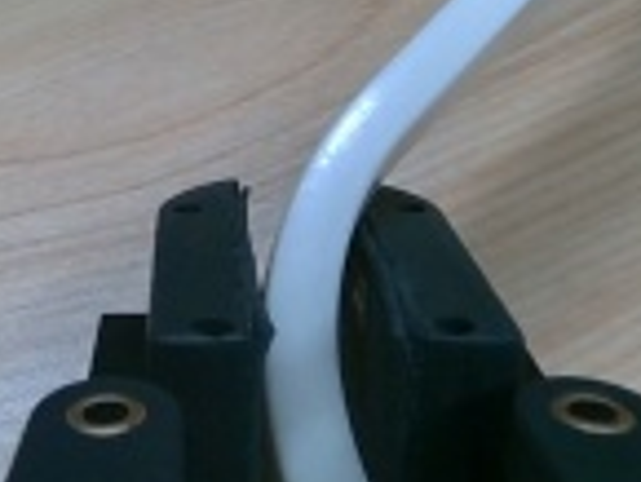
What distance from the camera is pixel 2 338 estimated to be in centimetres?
12.9

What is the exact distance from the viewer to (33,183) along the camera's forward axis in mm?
142

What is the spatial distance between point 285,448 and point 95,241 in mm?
66

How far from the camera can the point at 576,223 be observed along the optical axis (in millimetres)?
148

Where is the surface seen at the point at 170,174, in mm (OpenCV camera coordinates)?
(-23, -10, 145)

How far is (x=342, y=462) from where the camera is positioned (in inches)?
3.24

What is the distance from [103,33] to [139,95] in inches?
0.59

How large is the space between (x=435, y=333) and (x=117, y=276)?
6.8 cm

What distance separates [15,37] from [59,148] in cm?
2.5

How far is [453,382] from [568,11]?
0.109m

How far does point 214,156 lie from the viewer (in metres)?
0.148

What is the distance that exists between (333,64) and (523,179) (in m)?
0.036

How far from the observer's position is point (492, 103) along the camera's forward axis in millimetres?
158

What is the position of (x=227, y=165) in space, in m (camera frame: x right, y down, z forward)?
(-0.015, -0.012, 0.147)

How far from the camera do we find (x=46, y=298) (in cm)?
13.3

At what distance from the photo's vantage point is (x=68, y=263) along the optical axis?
0.136 metres

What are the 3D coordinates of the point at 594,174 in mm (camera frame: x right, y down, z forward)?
(41, -10, 153)

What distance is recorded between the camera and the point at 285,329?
8.9 cm
